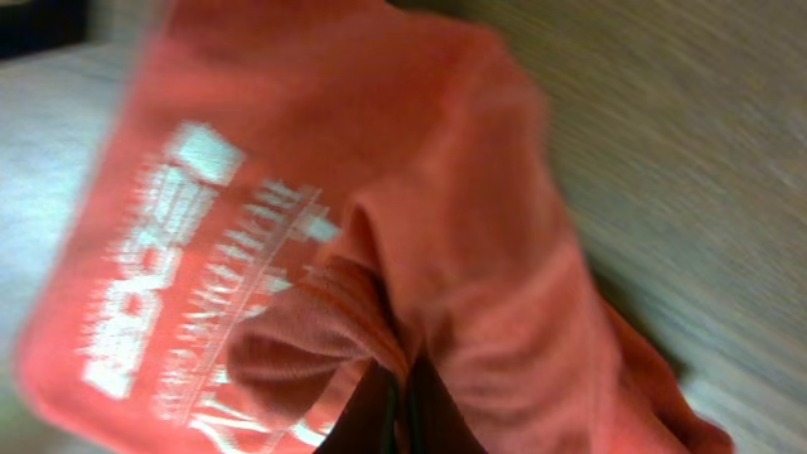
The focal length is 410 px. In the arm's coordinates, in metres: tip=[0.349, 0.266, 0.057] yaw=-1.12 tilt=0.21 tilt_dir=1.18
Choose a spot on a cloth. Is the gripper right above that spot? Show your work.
Cloth: pixel (323, 222)
Going straight down, the gripper lands at: (424, 269)
Error right in the image ~ -0.023 m
Error up in the image ~ 0.030 m
Image right, in the arm's axes = (cos(yaw), sin(yaw)) = (cos(-1.12), sin(-1.12)) = (0.436, -0.900)
Image up, in the arm's axes = (-sin(yaw), cos(yaw)) = (0.900, 0.436)
Move = error right * image right + error up * image up = -0.023 * (0.436, -0.900) + 0.030 * (0.900, 0.436) = (0.017, 0.034) m
New position = tip + move = (0.349, 0.266) + (0.017, 0.034) = (0.366, 0.300) m
Length of the move = sqrt(0.017**2 + 0.034**2) = 0.038 m
Lined up (within 0.02 m)? 0.038 >= 0.02, so no
